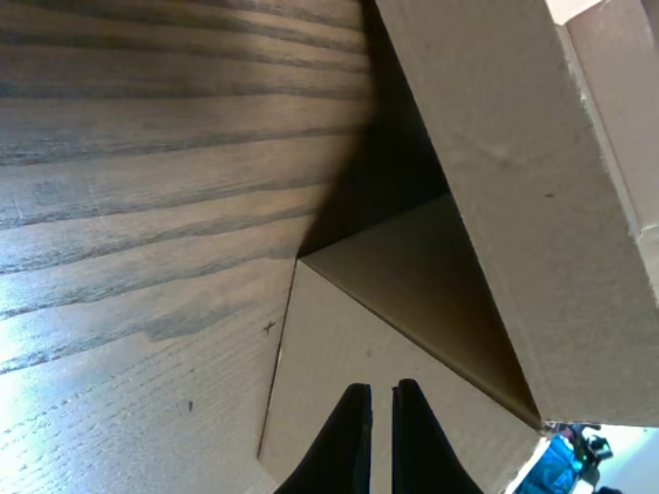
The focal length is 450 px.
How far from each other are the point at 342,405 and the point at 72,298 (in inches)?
2.62

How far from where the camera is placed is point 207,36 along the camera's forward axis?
0.10 m

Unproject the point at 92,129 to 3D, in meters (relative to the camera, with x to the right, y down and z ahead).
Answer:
(-0.045, -0.022, 0.090)

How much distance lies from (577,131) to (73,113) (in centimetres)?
9.7

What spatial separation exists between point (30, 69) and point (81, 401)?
0.09 meters

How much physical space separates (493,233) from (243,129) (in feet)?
0.23

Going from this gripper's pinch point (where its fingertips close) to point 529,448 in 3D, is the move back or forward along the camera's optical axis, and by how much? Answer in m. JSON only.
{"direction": "forward", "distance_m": 0.024}

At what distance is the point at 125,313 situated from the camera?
11.9 centimetres

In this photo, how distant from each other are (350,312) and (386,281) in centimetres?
1.8

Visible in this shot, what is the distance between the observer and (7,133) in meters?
0.08

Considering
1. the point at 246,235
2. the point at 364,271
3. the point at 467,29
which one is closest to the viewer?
the point at 467,29

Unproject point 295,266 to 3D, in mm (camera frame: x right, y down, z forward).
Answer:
(-12, 7, 169)

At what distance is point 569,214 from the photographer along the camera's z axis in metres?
0.09

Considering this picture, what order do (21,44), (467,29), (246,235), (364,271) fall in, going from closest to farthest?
(21,44), (467,29), (246,235), (364,271)

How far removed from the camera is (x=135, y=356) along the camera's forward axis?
13.0cm

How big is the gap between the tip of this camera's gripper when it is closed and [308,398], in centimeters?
9.9

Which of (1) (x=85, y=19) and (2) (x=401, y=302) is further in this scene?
(2) (x=401, y=302)

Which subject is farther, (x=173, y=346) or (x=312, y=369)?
(x=312, y=369)

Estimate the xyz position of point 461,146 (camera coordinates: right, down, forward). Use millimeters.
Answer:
(33, -25, 107)

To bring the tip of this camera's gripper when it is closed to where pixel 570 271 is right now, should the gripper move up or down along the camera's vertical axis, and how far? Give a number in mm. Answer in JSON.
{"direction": "up", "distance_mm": 28}

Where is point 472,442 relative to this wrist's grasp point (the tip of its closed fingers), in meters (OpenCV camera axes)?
(0.035, 0.026, 0.037)

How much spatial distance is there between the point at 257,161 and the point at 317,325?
7.0 cm

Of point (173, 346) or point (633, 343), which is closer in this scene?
point (633, 343)

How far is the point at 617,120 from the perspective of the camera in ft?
0.77

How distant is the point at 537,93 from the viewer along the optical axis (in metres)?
0.09

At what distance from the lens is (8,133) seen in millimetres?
80

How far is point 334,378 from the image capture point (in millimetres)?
171
